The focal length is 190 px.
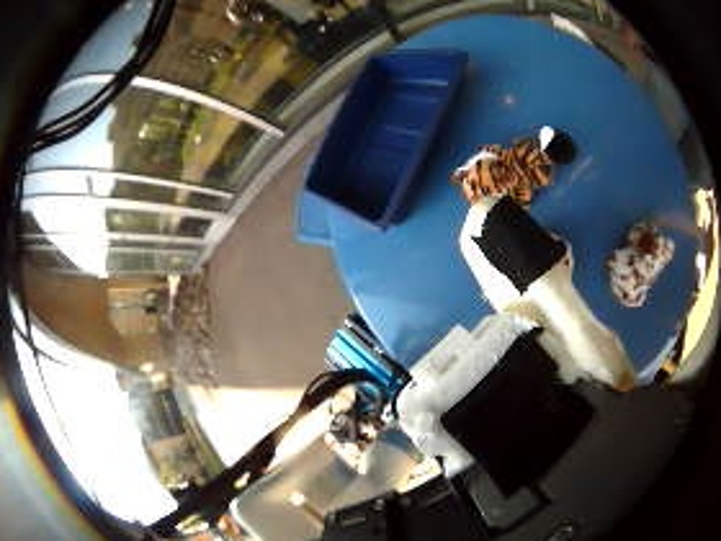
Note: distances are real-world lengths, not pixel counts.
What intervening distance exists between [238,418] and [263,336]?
2751 mm

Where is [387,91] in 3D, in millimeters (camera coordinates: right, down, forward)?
(68, -463, 386)

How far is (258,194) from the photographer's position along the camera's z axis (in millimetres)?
2228

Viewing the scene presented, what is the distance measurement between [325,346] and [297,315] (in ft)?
1.367

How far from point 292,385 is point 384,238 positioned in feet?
6.824

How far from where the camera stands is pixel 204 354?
3.713 m

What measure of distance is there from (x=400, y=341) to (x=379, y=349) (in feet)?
0.357

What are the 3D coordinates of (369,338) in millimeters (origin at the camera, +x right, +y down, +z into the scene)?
(23, 181, 505)

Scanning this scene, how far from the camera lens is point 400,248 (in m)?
0.397

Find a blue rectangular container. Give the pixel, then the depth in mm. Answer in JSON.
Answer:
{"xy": [387, 132], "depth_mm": 396}

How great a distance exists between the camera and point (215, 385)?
11.891ft

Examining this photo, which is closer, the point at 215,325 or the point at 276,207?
the point at 276,207

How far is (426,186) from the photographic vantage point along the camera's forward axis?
0.359 metres

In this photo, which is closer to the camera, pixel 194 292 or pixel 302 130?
pixel 302 130

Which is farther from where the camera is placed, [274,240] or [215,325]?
[215,325]

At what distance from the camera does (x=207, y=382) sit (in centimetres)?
379.5

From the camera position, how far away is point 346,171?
46.0 cm

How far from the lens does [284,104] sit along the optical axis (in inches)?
51.83
